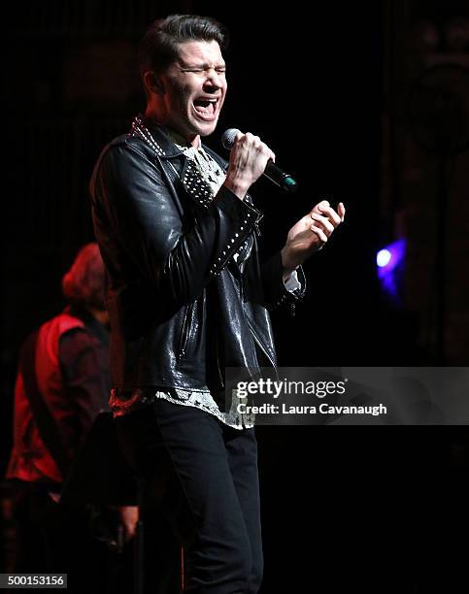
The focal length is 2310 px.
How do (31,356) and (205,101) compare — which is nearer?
(205,101)

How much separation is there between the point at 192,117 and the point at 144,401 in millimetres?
713

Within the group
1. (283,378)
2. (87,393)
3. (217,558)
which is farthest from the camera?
(87,393)

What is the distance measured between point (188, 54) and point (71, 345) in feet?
13.0

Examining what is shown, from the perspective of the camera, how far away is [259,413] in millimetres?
5914

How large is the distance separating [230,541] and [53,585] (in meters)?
3.66

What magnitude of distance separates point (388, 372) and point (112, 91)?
8634 millimetres

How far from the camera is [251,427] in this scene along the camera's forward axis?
5.11 m

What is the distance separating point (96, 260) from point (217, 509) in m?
4.72

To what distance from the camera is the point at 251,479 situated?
506 cm

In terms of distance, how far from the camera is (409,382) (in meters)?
6.72

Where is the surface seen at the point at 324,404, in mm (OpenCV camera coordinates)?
(247, 294, 6336)

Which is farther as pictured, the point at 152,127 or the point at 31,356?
the point at 31,356

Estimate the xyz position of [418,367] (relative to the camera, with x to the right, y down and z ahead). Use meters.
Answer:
(0.55, 0.21, 6.95)

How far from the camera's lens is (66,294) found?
927 cm

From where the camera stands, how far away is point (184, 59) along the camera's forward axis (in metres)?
5.07

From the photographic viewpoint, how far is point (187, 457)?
15.3 feet

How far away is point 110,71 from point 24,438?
6.64m

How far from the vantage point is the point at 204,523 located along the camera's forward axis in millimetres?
4617

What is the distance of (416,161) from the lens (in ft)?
52.5

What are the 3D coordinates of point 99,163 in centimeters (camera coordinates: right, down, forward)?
(-29, -29, 503)

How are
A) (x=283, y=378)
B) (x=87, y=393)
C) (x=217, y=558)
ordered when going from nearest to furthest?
(x=217, y=558) < (x=283, y=378) < (x=87, y=393)
